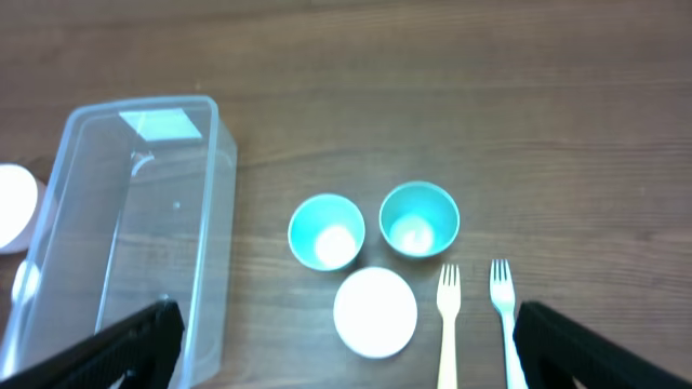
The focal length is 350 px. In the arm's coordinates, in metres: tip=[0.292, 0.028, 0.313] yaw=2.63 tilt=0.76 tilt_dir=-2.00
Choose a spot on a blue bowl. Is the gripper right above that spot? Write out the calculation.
Blue bowl: pixel (328, 223)
Spot straight below the gripper: (364, 316)
Error right in the picture ≈ -0.043 m
Error up in the picture ≈ 0.105 m
Picture right, in the arm's axes = (cos(yaw), sin(yaw)) = (cos(2.63), sin(2.63)) = (-0.872, 0.490)
Picture up, in the arm's axes = (-sin(yaw), cos(yaw)) = (-0.490, -0.872)
Move = error right × picture right + error up × picture up = -0.043 × (-0.872, 0.490) + 0.105 × (-0.490, -0.872) = (-0.014, -0.113) m
Target = tip + move = (0.292, 0.028) + (-0.014, -0.113) = (0.278, -0.085) m
Length of the move = √((-0.014)² + (-0.113)²) = 0.114 m
Lined up (within 0.02 m)? 0.114 ≥ 0.02, so no
